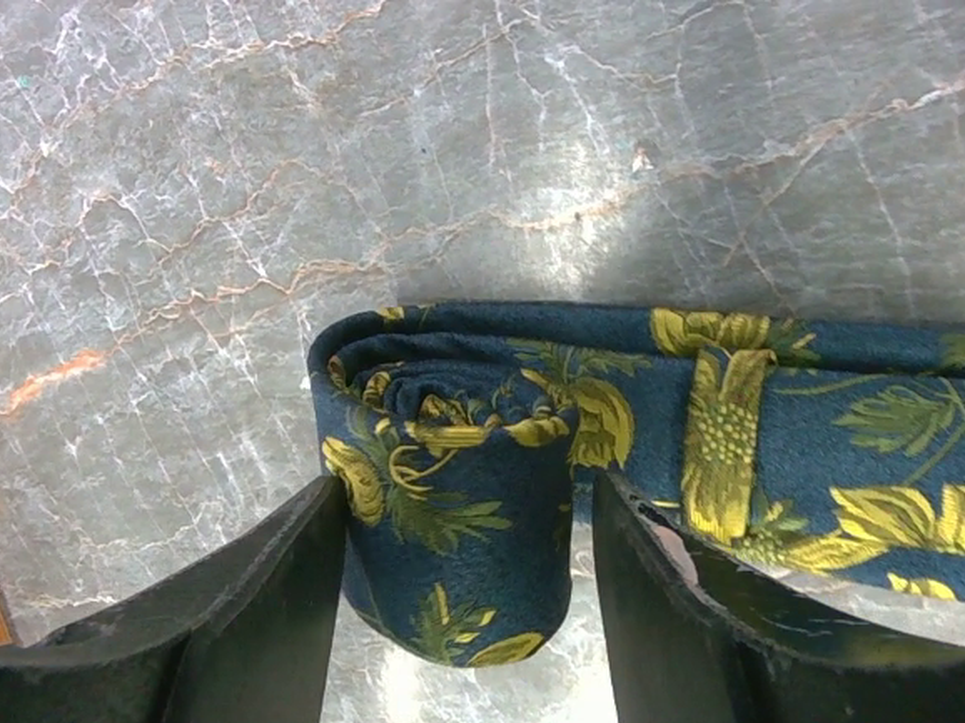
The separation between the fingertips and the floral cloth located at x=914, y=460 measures 87 mm.
